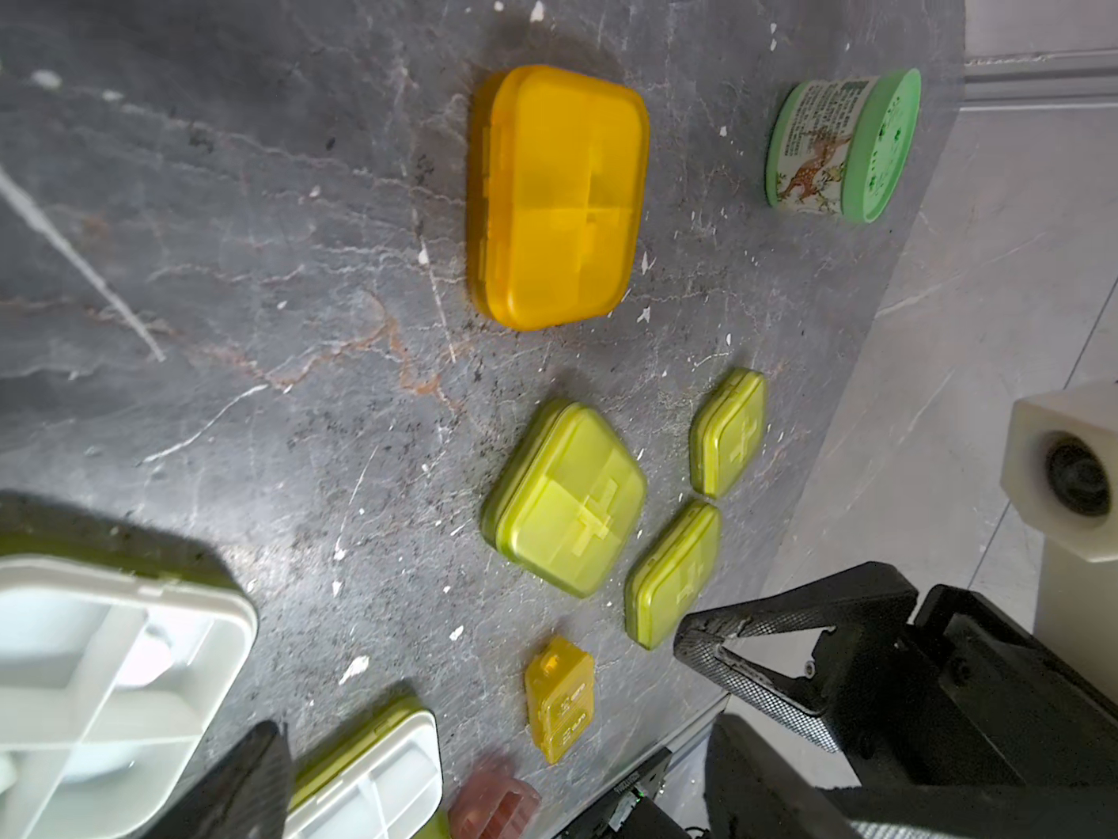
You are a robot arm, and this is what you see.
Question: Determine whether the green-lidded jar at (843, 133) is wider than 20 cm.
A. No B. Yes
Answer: A

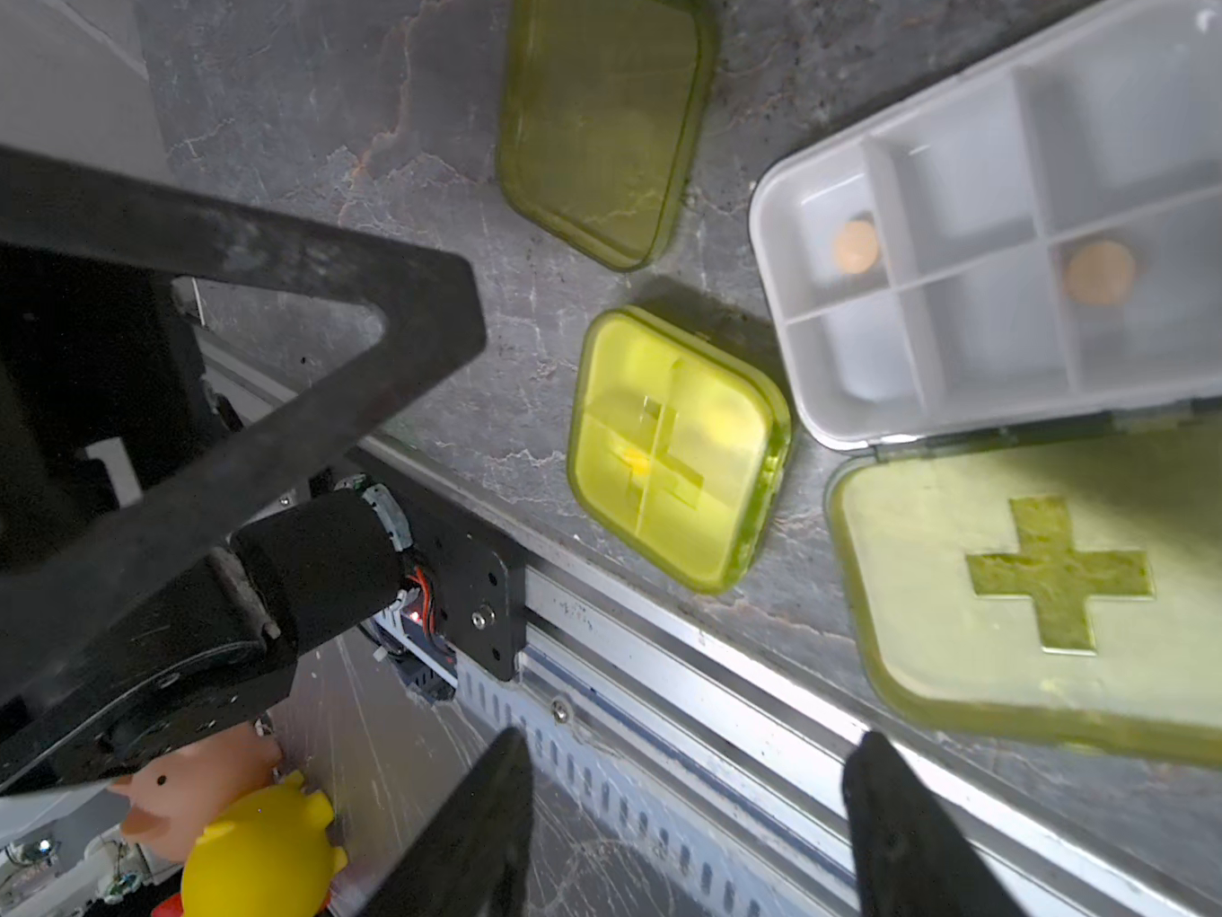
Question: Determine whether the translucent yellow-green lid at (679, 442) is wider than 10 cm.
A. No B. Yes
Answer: A

